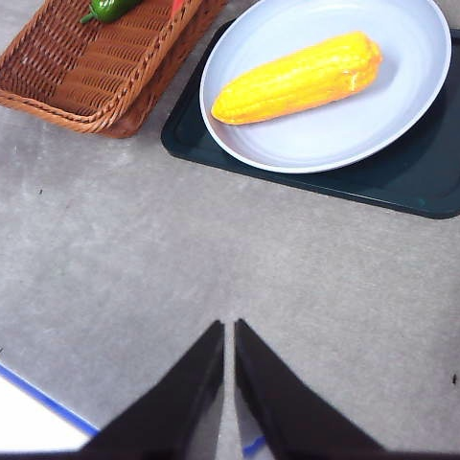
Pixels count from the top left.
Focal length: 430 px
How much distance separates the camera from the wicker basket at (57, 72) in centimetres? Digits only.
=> 51.2
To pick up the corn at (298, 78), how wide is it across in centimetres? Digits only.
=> 4.3
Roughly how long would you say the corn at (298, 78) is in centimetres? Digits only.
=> 13.6
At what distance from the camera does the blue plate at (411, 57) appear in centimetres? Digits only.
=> 33.5
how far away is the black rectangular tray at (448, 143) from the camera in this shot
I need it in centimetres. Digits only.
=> 30.9
